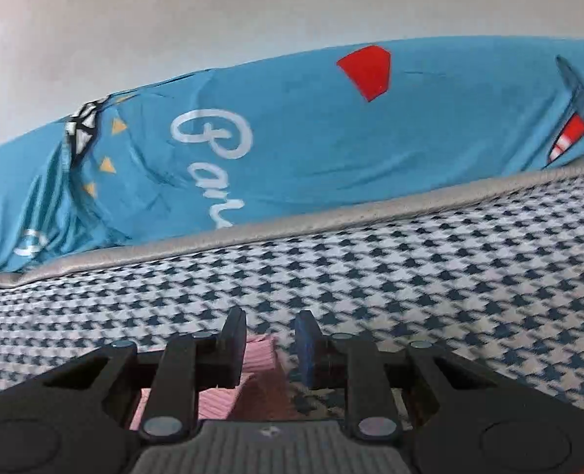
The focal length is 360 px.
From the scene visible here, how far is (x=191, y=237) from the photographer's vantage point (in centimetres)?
39.2

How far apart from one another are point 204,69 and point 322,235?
0.256 metres

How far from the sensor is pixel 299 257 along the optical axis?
0.338 meters

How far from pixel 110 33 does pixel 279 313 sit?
405 millimetres

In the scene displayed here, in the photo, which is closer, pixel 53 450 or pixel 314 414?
pixel 53 450

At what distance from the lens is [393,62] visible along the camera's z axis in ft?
1.148

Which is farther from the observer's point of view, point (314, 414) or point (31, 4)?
point (31, 4)

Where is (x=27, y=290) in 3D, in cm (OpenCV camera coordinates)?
(-33.6, 7.0, 37.4)

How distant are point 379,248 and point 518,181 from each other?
7.79 inches

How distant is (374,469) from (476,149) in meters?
0.400

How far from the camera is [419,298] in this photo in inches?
10.61

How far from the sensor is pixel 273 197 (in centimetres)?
38.6

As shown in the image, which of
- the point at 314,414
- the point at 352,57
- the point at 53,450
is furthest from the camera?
the point at 352,57

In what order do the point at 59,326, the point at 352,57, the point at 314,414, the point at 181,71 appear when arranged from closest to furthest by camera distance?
the point at 314,414 → the point at 59,326 → the point at 352,57 → the point at 181,71

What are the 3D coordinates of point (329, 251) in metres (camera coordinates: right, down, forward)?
(0.035, 0.013, 0.336)

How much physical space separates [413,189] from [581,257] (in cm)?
19.6

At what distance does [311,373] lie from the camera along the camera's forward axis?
0.300 ft

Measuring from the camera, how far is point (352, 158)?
375mm

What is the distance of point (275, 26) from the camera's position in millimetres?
395

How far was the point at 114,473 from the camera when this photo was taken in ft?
0.136

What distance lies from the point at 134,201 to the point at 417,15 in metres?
0.419

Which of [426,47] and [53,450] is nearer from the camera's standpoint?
[53,450]

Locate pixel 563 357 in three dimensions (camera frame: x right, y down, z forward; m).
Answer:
(0.192, 0.084, 0.194)
